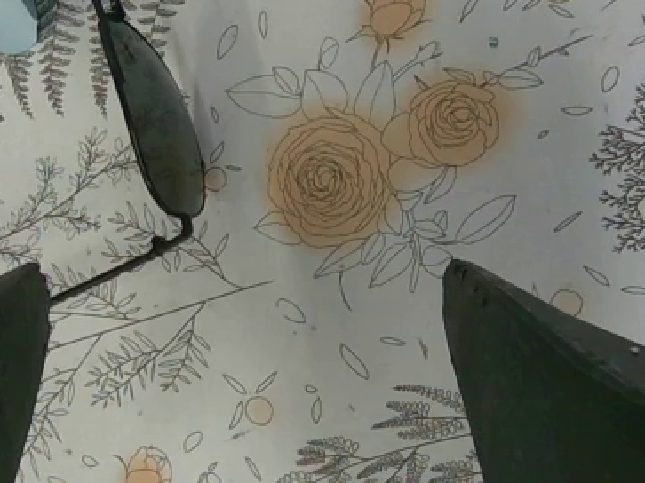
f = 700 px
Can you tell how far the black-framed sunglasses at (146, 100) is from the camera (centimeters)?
18.4 centimeters from the camera.
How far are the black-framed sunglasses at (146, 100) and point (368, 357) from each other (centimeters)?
My estimate is 10.2 centimeters.
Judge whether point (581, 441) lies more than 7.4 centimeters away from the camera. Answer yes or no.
Yes
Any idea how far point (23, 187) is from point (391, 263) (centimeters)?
They're about 13.4 centimeters apart.
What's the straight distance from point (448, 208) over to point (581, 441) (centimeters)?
It comes to 12.4 centimeters.
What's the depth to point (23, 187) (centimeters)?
Roughly 24.3 centimeters.
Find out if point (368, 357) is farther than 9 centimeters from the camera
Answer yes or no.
Yes
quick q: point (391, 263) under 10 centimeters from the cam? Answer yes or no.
No
